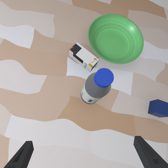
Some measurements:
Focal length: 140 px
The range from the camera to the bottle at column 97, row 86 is 227 mm.
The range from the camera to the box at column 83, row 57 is 338 mm.
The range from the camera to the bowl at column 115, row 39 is 400 mm.
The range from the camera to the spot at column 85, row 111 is 333 mm.
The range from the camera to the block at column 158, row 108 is 324 mm.
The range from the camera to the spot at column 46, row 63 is 356 mm.
